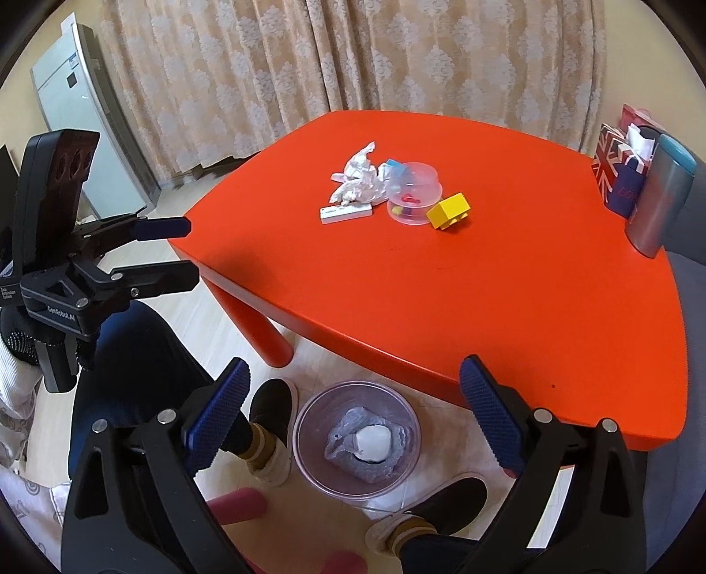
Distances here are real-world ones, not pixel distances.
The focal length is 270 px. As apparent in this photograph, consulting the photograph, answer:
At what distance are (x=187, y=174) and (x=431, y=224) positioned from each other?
2.057 meters

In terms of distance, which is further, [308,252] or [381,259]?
[308,252]

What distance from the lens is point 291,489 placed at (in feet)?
1.620

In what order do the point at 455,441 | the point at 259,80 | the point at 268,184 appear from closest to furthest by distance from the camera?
the point at 268,184, the point at 455,441, the point at 259,80

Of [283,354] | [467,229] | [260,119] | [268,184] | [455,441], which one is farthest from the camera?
[260,119]

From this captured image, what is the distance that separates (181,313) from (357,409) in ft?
2.552

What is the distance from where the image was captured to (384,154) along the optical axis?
1.274ft

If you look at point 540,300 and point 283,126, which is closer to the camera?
point 540,300

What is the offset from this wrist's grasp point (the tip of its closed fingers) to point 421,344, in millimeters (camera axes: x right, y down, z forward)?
(49, 7, 64)

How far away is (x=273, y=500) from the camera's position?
0.477m

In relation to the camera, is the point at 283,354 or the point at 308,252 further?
the point at 283,354

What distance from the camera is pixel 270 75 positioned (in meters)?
0.967

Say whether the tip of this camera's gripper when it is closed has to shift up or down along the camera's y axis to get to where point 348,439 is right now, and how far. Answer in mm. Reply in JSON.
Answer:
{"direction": "down", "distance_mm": 282}

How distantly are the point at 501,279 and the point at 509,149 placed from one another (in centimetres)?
30.5

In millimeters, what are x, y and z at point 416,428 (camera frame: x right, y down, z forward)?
(101, 226, 382)

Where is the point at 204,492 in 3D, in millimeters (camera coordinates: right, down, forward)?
(-400, 555, 489)

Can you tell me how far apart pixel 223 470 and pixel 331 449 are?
33.6 cm

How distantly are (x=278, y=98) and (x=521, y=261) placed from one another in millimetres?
1292

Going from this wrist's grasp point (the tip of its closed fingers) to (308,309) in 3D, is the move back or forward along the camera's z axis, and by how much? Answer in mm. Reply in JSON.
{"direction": "forward", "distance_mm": 100}

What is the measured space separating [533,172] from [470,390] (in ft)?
1.245

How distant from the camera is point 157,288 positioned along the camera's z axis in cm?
11.7

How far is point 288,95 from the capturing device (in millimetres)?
1032

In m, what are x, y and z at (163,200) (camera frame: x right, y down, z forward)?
(-1.467, -0.660, 1.654)

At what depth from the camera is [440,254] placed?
0.245 meters

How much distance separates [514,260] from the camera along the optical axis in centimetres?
22.6

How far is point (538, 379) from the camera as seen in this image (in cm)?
15.6

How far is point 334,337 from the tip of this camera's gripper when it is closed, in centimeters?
8.9
